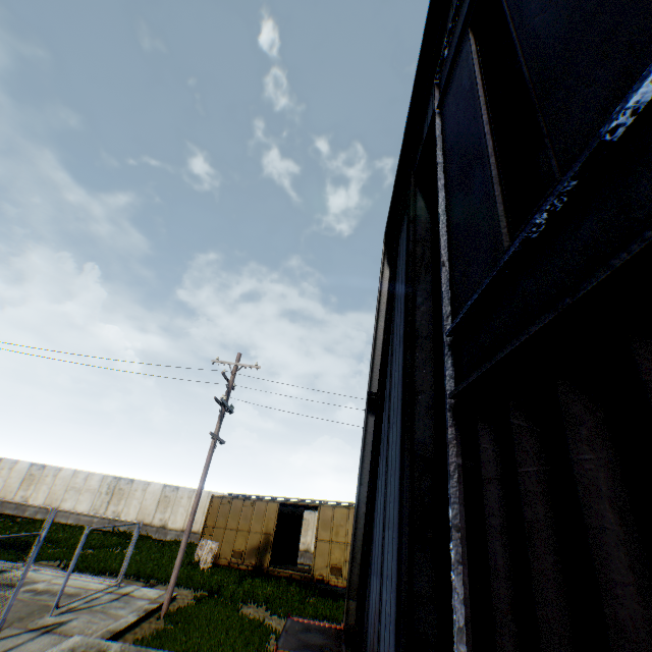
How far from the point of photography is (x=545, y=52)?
2.40 m

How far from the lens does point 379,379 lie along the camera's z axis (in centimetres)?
878

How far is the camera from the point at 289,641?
5.68 metres

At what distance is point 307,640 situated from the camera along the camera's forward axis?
5.83m

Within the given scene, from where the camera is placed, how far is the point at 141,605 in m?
11.1

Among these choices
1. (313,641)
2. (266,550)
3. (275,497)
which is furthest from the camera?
(275,497)

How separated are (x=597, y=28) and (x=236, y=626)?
15.1m

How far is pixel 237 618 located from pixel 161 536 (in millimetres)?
16989

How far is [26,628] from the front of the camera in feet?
27.6

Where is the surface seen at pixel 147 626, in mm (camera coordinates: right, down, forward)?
(-5527, 9275, 10078)

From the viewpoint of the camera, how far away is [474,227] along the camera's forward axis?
3322 mm

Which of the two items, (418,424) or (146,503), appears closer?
(418,424)

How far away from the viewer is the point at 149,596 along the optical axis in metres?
12.1

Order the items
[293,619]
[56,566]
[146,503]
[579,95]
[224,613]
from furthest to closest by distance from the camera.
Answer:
1. [146,503]
2. [56,566]
3. [224,613]
4. [293,619]
5. [579,95]

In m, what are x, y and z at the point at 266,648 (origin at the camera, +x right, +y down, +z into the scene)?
(-1.75, 9.48, 9.59)

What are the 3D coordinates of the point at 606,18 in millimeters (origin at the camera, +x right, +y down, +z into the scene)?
(1548, -1694, 1798)

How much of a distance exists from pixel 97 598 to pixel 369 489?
10.7 metres

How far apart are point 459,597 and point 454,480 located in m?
0.81

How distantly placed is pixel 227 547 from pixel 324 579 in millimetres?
6240

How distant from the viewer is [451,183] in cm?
433

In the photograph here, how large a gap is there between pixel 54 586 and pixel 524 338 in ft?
56.2

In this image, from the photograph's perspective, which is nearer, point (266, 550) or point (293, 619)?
point (293, 619)

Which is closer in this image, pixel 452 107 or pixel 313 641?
pixel 452 107
